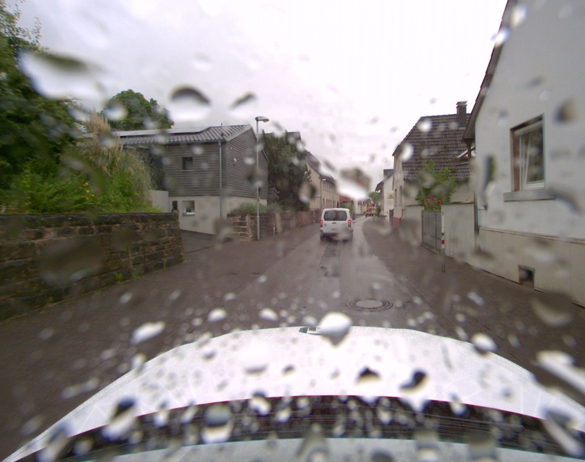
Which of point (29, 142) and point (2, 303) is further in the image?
point (29, 142)

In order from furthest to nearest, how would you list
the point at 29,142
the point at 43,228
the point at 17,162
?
the point at 17,162 > the point at 29,142 > the point at 43,228

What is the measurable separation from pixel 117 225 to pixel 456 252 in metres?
9.01

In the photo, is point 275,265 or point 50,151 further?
point 275,265

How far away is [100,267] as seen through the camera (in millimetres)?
6283

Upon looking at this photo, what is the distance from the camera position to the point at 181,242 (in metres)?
9.33

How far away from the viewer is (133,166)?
9.40 m

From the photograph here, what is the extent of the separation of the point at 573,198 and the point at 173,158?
1636 centimetres

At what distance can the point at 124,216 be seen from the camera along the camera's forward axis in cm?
707

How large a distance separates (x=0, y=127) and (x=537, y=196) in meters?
9.66

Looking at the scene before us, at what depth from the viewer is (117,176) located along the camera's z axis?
8875 mm

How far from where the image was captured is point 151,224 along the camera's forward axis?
8.08 m

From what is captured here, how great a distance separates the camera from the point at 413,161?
19.1m

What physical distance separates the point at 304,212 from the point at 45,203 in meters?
24.9

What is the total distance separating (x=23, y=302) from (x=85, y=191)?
3.60 m

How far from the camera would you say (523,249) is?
536 cm

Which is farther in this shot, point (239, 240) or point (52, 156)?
point (239, 240)

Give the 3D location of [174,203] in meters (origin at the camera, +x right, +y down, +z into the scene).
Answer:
(-6.13, -1.48, 16.59)

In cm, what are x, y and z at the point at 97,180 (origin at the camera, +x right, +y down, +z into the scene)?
(-505, -133, 837)

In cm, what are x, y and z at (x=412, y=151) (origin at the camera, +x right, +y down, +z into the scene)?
(828, -536, 1976)

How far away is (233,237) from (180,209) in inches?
135

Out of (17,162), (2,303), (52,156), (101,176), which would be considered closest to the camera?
(2,303)

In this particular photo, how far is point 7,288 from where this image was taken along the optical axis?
4657 mm
